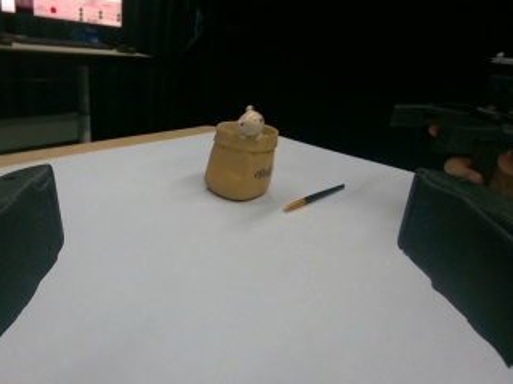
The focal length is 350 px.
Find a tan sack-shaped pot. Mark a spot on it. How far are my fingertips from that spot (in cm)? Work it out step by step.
Where the fingertips would meet: at (237, 198), depth ≈ 11.2 cm
Tan sack-shaped pot: at (241, 162), depth ≈ 39.1 cm
Ahead = object depth - fingertip depth = 39.1 - 11.2 = 27.9 cm
Right of the fingertips ≈ 2.9 cm
Down from the fingertips ≈ -3.6 cm
Straight-line distance = √(ahead² + right² + down²) = √(27.9² + 2.9² + (-3.6)²) = 28.3 cm
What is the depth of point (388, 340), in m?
0.228
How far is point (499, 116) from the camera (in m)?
0.350
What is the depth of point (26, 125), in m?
1.733
